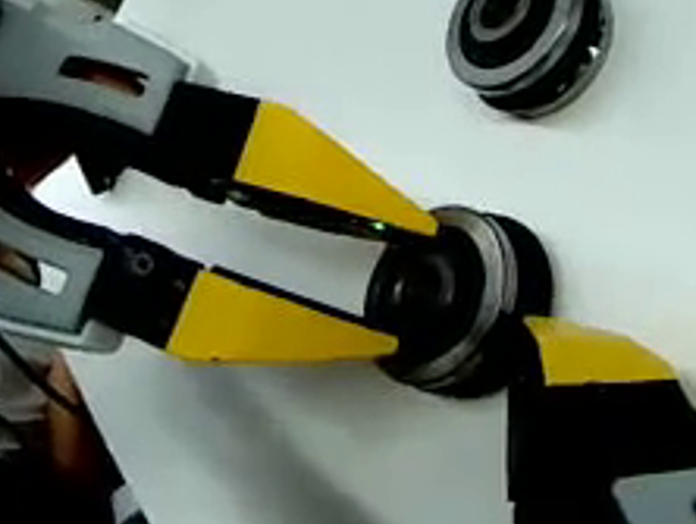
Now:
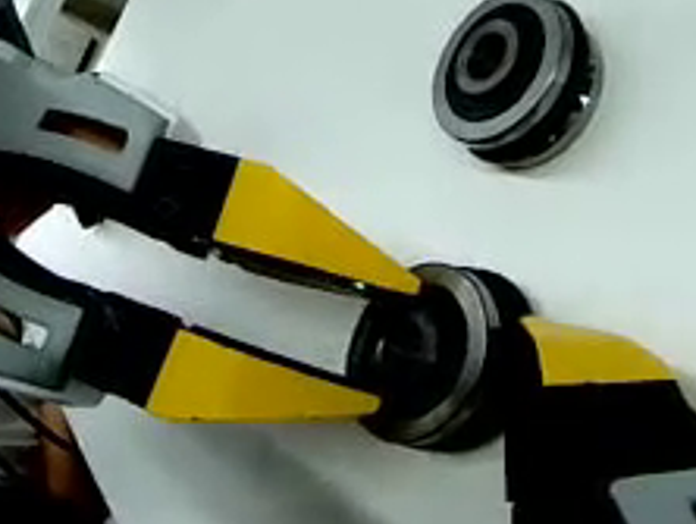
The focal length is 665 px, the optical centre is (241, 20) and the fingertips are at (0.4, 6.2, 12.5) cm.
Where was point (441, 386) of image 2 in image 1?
[457, 328]
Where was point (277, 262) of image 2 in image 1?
[298, 202]
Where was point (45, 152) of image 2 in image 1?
[65, 97]
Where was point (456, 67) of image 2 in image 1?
[469, 16]
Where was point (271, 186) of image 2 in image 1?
[291, 127]
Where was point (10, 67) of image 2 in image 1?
[30, 15]
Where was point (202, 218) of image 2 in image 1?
[222, 159]
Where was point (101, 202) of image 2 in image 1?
[122, 148]
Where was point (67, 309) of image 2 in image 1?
[87, 251]
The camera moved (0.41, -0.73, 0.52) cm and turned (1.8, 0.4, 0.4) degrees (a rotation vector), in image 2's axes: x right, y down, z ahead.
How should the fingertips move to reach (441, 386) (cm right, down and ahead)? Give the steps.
Same point in image 1: (457, 328)
Lens distortion: too large to triangulate
Depth by eye: about 11.4 cm
Right of the camera: about 4.0 cm
Down from the camera: about 7.3 cm
From the fingertips = (right, down, depth) - fingertips = (4.0, 7.3, 11.4) - (0.4, 6.2, 12.5) = (3.6, 1.1, -1.1) cm
Between the fingers? maybe
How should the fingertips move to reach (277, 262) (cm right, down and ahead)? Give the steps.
Same point in image 1: (298, 202)
Lens distortion: too large to triangulate
Depth by eye: about 13.4 cm
Right of the camera: about 0.8 cm
Down from the camera: about 5.1 cm
From the fingertips = (right, down, depth) - fingertips = (0.8, 5.1, 13.4) - (0.4, 6.2, 12.5) = (0.4, -1.1, 0.9) cm
Between the fingers? maybe
